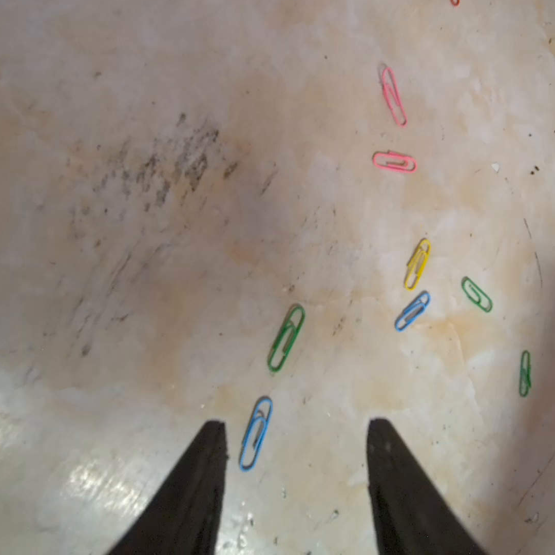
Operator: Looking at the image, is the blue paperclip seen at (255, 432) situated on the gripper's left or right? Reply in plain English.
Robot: I'm going with left.
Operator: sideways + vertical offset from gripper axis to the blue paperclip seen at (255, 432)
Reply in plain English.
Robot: Shift 1.7 centimetres left and 4.6 centimetres down.
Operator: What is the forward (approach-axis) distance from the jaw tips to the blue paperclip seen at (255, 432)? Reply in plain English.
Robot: 3.6 centimetres or so.
